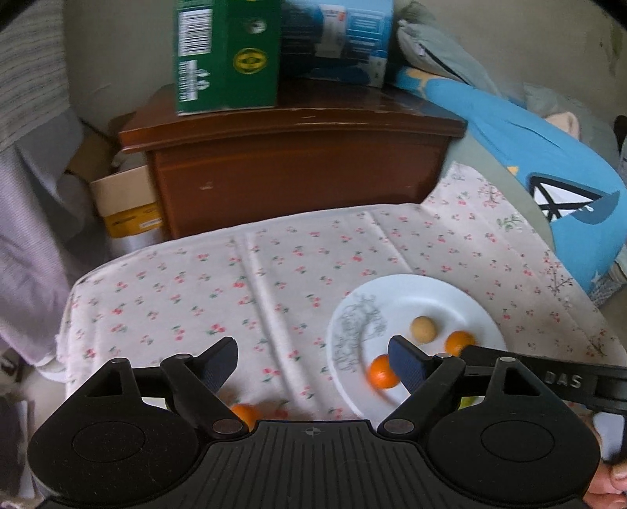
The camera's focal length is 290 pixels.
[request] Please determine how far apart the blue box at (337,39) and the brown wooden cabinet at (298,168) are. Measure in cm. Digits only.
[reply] 31.4
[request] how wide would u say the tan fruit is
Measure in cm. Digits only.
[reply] 2.9
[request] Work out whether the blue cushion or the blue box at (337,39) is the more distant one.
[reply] blue box
